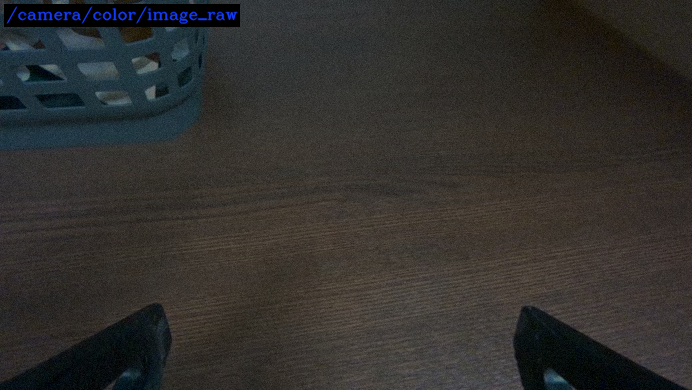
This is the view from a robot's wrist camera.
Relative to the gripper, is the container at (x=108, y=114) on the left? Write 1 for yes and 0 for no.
1
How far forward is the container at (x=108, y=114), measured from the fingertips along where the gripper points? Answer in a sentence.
The container at (x=108, y=114) is 18.9 centimetres ahead.
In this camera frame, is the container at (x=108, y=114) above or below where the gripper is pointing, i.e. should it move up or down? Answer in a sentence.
Move up in the image.
